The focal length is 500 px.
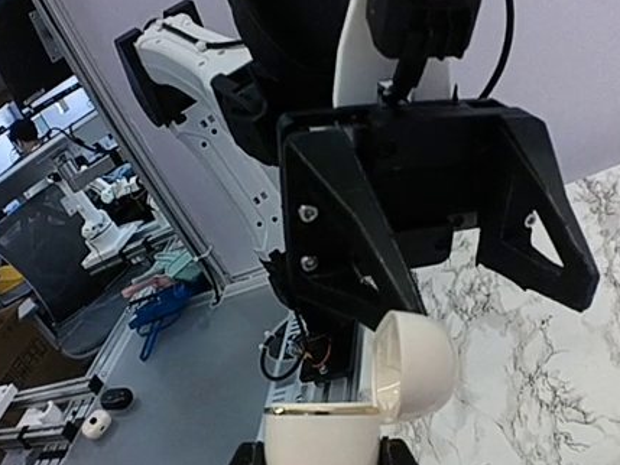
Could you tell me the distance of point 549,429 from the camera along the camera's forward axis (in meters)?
0.383

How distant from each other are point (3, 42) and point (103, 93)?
0.896ft

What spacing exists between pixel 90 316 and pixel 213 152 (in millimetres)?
1741

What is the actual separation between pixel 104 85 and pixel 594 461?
0.826 metres

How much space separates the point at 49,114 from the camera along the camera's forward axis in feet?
10.841

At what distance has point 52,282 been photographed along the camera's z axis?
2108 mm

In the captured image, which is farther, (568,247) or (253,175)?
(253,175)

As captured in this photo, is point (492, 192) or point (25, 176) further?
point (25, 176)

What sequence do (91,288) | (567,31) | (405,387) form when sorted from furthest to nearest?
1. (91,288)
2. (567,31)
3. (405,387)

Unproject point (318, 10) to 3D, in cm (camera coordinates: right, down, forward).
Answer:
(0.4, -10.9, 22.9)

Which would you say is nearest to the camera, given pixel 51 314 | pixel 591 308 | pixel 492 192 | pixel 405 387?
pixel 405 387

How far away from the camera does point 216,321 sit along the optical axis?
82.5 centimetres

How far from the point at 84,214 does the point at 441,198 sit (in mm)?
1355

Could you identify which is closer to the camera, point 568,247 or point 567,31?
point 568,247

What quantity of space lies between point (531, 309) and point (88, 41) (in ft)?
2.459

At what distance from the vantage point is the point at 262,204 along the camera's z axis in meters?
0.557

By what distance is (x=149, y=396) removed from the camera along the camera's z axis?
2.386ft

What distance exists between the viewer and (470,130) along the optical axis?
0.615 ft

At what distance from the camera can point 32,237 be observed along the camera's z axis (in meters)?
2.123

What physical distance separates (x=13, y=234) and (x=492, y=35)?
2.214m

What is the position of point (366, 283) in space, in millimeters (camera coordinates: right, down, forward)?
(20, 18, 175)

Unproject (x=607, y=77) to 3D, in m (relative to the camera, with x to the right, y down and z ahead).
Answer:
(0.447, -0.230, 0.630)

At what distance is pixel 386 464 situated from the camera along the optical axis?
3.26 inches
